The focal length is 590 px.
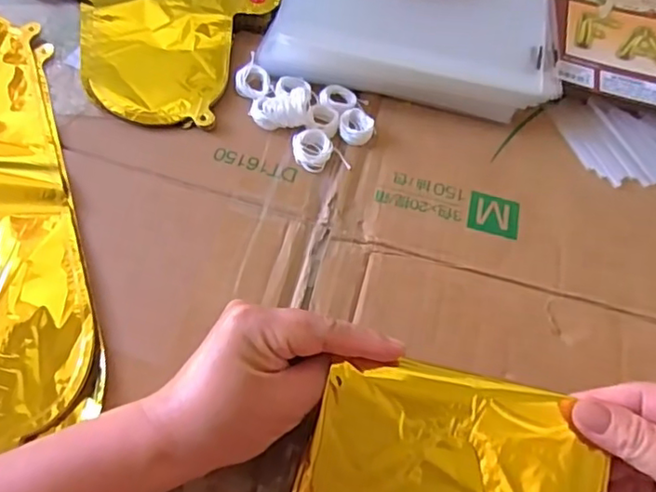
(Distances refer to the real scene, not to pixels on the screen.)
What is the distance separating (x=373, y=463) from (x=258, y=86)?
29.8cm

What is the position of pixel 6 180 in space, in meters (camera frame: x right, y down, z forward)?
(-0.235, -0.047, 0.401)

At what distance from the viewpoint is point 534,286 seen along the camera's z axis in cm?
40.9

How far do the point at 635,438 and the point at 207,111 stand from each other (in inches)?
13.30

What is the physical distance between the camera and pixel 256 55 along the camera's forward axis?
47.3cm

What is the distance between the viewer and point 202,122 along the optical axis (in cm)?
44.7

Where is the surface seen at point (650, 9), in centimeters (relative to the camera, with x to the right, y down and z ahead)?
(27.4, -20.7, 55.2)

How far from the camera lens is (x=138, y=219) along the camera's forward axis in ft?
1.32

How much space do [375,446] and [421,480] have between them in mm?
27

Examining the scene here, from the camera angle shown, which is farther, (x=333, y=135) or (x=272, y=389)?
(x=333, y=135)

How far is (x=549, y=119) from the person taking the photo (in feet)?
1.60

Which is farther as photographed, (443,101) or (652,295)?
(443,101)

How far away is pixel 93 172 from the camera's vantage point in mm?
416

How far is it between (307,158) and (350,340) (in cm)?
18.0

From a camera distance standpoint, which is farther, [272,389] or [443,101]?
[443,101]

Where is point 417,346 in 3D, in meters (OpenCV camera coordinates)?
(0.051, 0.060, 0.381)

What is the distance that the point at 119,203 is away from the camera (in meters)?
0.41

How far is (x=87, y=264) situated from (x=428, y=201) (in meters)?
0.24

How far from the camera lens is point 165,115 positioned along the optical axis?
0.45 m

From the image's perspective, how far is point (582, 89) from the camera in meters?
0.49

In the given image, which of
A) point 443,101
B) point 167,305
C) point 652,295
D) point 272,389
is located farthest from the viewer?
point 443,101

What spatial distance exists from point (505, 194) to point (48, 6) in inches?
16.84

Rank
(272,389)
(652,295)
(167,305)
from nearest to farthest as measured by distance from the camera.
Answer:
1. (272,389)
2. (167,305)
3. (652,295)
